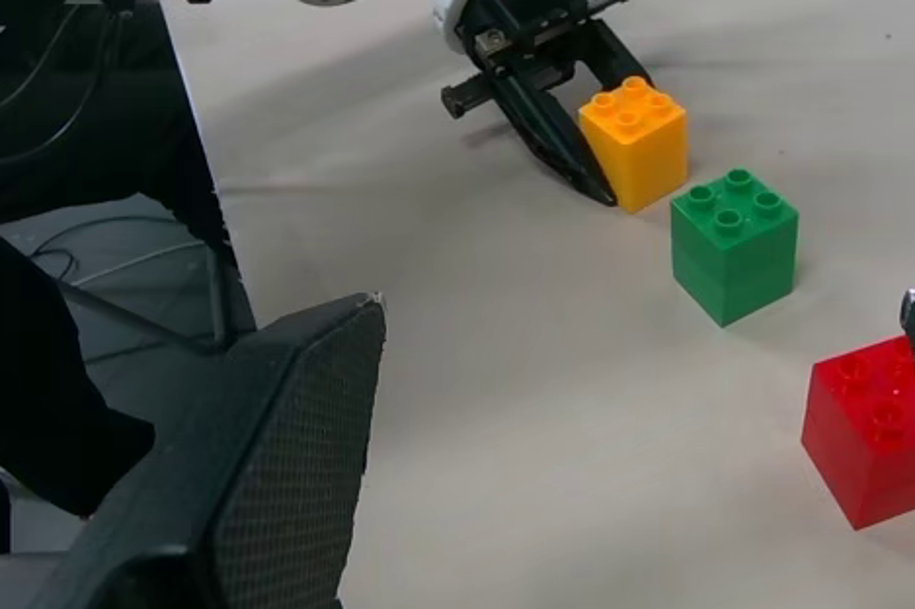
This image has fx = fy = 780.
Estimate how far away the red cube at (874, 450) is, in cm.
20.4
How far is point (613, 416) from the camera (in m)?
0.239
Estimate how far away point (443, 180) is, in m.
0.341
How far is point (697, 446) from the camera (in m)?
0.227
